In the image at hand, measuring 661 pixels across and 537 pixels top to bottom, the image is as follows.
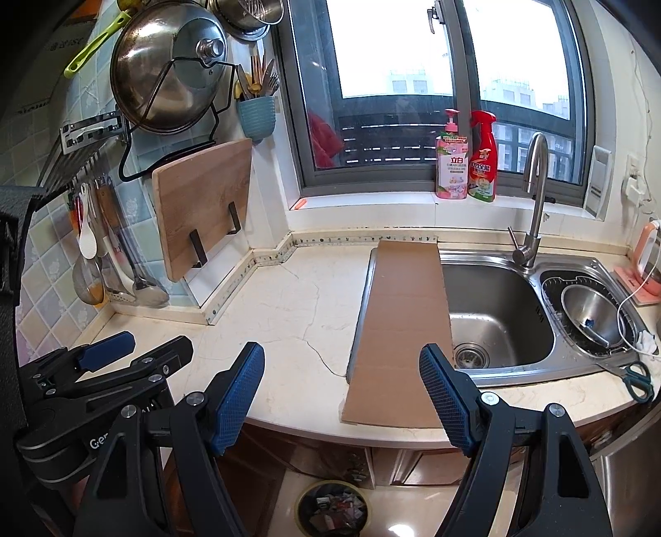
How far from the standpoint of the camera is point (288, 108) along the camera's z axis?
0.687 meters

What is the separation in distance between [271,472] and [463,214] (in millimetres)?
1084

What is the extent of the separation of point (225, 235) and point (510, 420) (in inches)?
25.07

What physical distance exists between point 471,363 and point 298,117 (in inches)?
36.44

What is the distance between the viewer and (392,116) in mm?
681

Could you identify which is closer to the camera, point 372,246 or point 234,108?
point 234,108

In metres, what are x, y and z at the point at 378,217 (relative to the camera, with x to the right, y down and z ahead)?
(0.125, -0.190, 0.721)

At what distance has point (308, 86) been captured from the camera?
2.160 feet

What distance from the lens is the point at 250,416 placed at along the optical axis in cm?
36.3

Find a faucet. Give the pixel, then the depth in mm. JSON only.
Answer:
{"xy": [538, 200], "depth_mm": 466}

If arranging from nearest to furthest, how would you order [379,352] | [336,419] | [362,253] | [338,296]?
[336,419] → [379,352] → [338,296] → [362,253]

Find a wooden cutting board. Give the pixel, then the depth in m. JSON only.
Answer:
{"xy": [203, 206], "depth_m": 0.451}

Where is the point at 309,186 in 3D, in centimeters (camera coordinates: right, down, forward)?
(-9.0, -33.7, 84.6)

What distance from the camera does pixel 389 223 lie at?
72.3 cm

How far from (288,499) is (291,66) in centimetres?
159.8

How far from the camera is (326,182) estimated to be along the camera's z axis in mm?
832

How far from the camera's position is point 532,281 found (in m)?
0.536

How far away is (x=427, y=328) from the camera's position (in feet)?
1.485

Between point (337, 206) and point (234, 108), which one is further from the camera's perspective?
point (337, 206)
